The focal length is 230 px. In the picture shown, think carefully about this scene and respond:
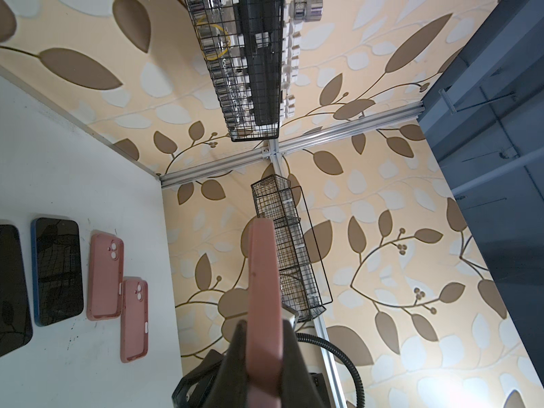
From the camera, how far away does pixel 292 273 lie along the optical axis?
27.23 inches

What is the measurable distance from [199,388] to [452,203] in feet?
2.799

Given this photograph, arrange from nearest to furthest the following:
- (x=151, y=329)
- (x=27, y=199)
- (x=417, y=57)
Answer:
(x=27, y=199), (x=151, y=329), (x=417, y=57)

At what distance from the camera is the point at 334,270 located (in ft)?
2.357

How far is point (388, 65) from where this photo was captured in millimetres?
601

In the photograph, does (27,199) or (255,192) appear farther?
(255,192)

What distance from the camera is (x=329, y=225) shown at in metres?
0.754

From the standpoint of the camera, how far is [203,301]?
0.728 meters

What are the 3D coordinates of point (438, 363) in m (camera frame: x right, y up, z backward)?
(0.459, -0.413, -0.642)

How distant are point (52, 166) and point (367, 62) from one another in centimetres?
69.8

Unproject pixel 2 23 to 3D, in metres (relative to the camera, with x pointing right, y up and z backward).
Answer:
(-0.381, 0.239, -0.309)

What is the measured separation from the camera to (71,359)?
33.5cm

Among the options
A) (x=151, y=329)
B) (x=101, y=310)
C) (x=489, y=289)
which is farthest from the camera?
(x=489, y=289)

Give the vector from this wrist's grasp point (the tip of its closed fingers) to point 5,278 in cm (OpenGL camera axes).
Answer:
(-32.8, -3.6, -17.7)

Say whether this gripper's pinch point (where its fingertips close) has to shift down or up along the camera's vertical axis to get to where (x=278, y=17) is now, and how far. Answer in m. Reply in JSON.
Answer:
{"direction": "up", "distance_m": 0.236}

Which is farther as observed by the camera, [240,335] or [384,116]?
[384,116]

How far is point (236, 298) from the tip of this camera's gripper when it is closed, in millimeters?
683

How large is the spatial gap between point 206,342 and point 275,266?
0.753m

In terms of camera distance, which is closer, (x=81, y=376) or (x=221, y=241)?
(x=81, y=376)

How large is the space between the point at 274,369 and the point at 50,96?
0.605m

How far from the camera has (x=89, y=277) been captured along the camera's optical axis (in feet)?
1.303

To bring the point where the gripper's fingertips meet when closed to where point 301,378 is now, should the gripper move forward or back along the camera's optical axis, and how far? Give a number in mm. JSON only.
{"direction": "back", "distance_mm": 30}

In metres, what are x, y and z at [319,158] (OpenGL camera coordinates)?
(0.168, 0.150, -0.816)

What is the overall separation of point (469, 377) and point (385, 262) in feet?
1.099

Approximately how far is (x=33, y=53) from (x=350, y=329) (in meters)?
0.897

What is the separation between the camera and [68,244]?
0.364m

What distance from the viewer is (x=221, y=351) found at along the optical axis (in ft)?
2.266
